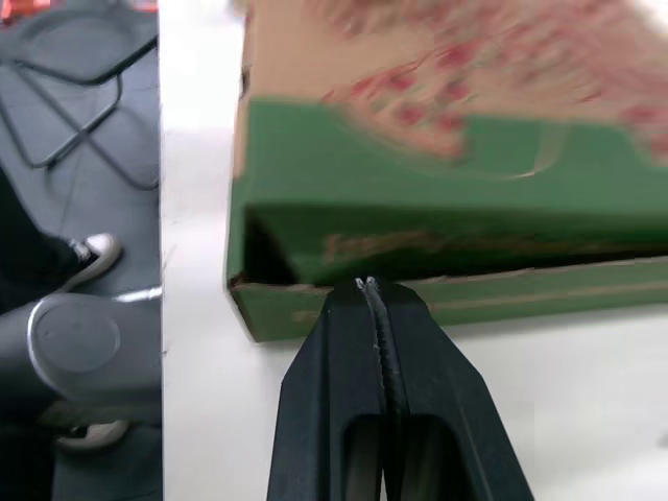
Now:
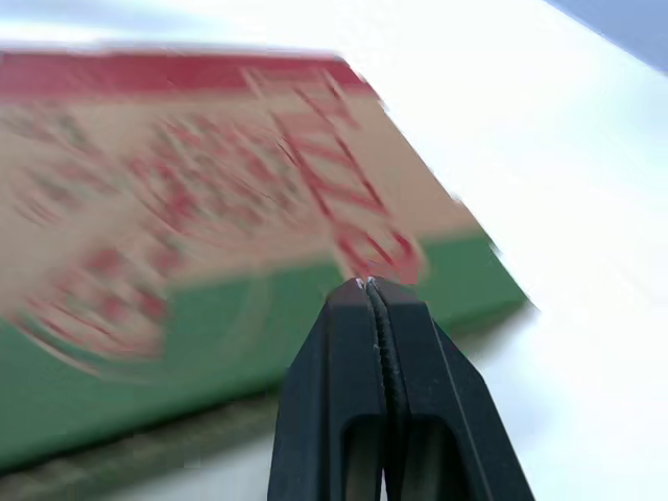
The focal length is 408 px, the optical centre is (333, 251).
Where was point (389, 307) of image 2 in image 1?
on the gripper
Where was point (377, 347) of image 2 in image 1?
on the gripper
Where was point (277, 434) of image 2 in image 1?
on the gripper
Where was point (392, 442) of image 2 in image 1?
on the gripper
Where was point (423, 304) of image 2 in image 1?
on the gripper
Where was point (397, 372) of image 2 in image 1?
on the gripper
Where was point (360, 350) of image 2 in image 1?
on the gripper
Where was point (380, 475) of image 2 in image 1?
on the gripper
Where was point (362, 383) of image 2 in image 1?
on the gripper
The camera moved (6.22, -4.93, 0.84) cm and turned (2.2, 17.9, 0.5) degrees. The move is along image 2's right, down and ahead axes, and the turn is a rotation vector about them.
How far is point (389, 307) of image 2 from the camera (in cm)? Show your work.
Same point in image 1: it moves with the camera, so can't triangulate
Estimated depth ≈ 7.5 cm
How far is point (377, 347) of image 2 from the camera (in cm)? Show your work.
Same point in image 1: it moves with the camera, so can't triangulate
Estimated depth ≈ 6.8 cm
